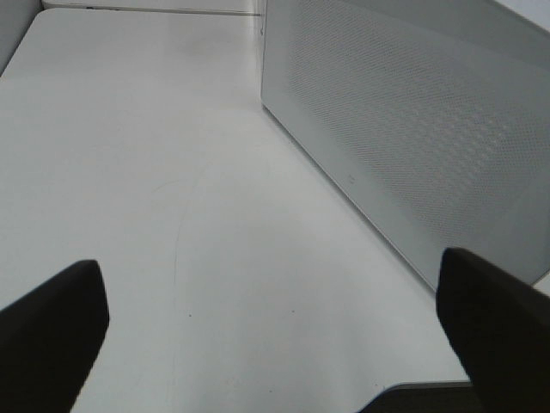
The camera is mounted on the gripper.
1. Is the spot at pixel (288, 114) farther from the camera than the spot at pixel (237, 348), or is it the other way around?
the spot at pixel (288, 114)
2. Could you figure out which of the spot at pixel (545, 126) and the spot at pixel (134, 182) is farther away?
the spot at pixel (134, 182)
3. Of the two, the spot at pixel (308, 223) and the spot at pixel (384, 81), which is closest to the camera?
the spot at pixel (384, 81)
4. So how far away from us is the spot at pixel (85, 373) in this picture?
110 mm
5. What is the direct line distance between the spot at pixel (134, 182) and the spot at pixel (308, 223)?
192 mm
